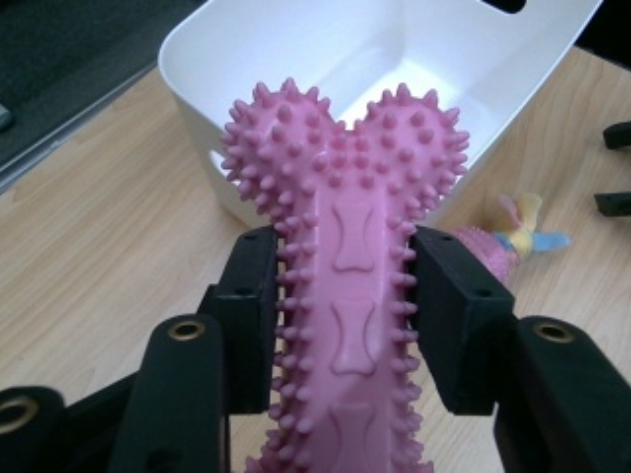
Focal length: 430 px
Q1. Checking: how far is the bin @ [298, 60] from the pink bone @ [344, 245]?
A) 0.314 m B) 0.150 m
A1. A

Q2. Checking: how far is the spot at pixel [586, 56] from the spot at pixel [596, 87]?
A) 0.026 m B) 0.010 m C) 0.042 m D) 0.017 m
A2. C

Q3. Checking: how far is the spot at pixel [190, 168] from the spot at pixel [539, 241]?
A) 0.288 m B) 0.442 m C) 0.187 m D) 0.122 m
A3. A

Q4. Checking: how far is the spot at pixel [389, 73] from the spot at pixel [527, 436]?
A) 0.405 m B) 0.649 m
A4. A

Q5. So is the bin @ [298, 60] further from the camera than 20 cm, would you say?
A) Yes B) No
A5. A

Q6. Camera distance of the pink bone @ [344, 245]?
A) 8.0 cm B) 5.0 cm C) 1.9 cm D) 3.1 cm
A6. A

